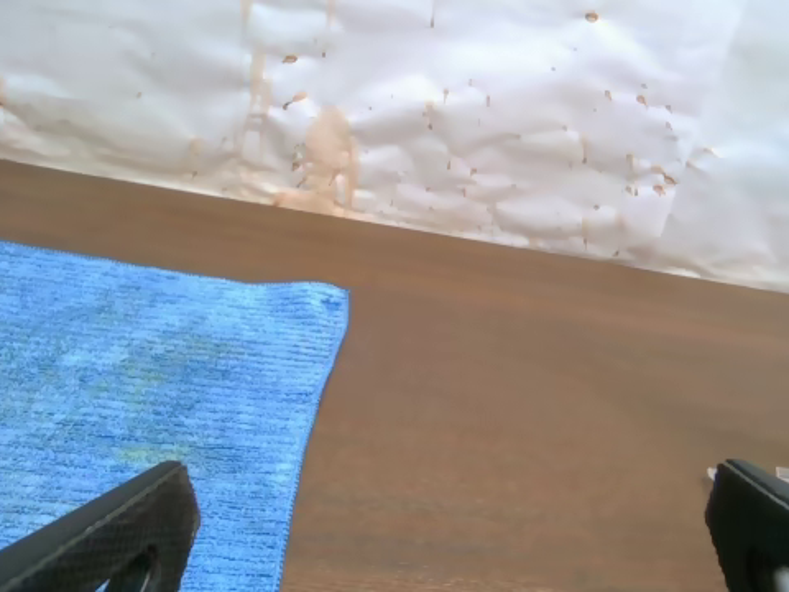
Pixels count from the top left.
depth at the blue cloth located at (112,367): 34.2 cm.
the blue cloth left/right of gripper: Left.
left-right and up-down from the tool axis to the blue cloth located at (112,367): Left: 22.4 cm, down: 11.9 cm.
